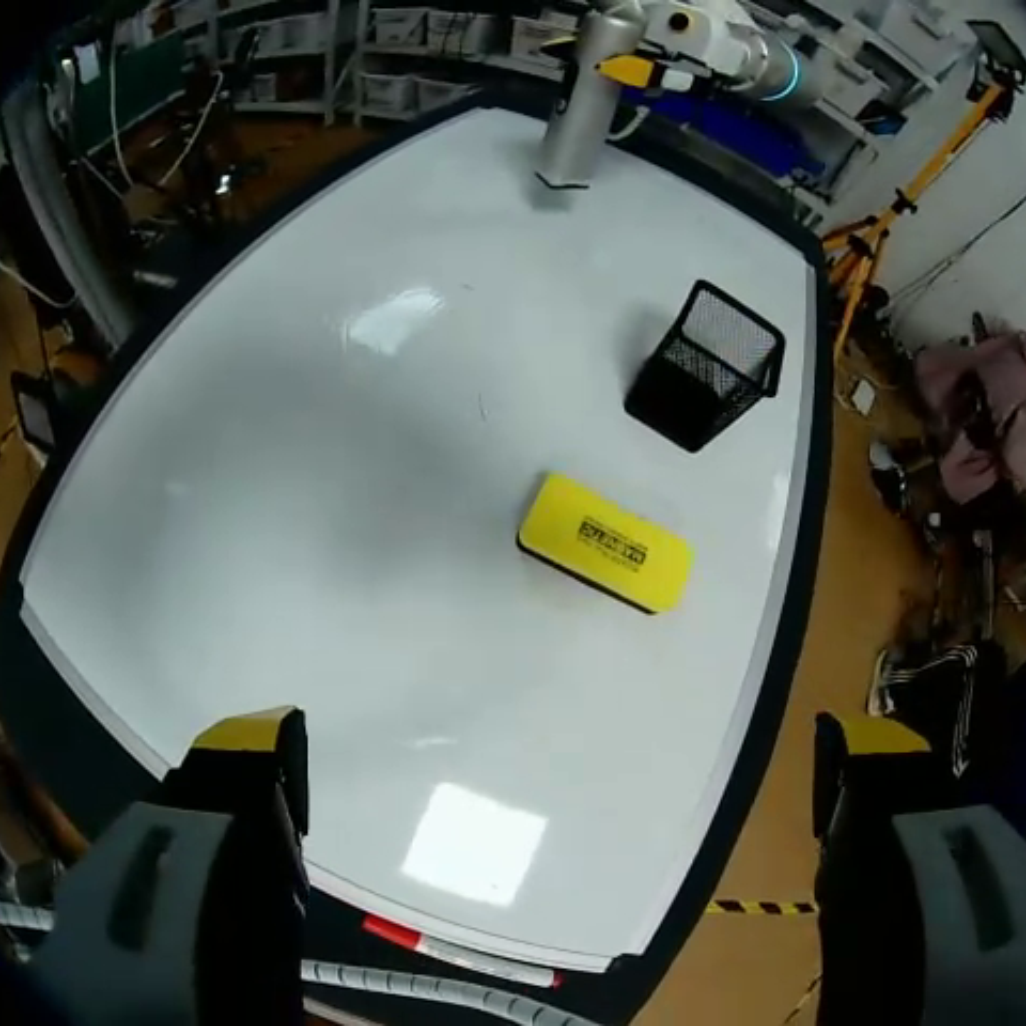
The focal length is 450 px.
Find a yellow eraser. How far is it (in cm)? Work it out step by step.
Position in the image: (580, 533)
Opposite edges: (532, 507), (683, 587)
Span in the image = √((683 - 532)² + (587 - 507)²) = 171 px
Real span ≈ 10.8 cm
Distance = focal length × real span / span in the image = 450 × 10.8 / 171 = 28.4 cm
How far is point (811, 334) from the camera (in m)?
0.46
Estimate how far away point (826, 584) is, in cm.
132.1
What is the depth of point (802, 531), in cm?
35.6
